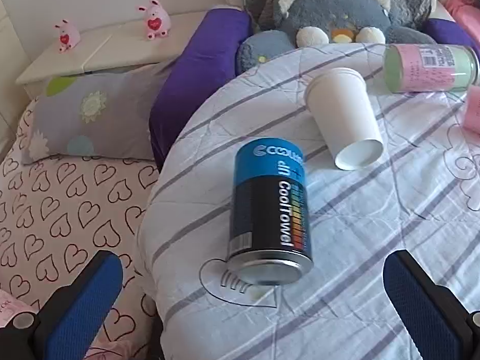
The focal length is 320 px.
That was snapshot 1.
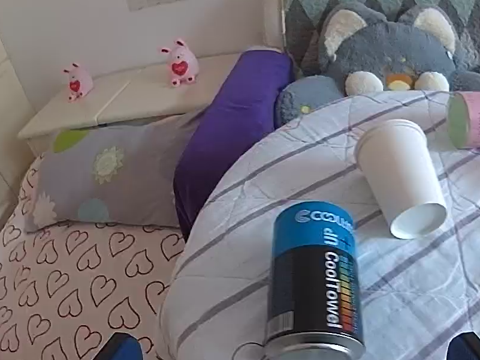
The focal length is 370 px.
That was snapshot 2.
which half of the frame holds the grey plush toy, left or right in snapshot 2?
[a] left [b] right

b

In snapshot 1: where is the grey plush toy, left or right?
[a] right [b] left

a

